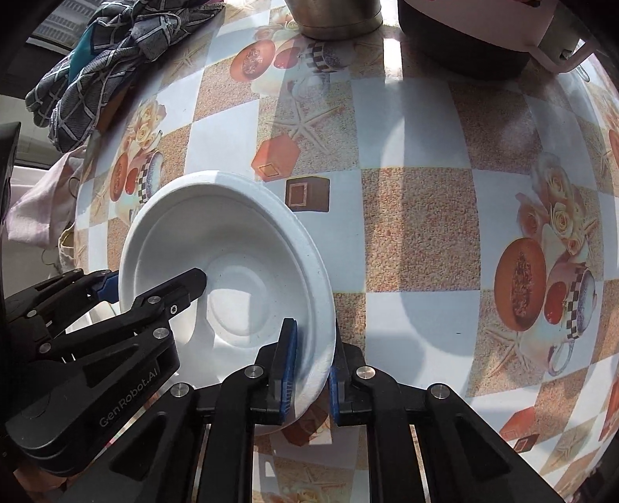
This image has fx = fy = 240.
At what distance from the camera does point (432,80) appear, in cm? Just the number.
10.9
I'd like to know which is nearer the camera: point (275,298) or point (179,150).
point (275,298)
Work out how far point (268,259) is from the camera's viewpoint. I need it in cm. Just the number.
12.7
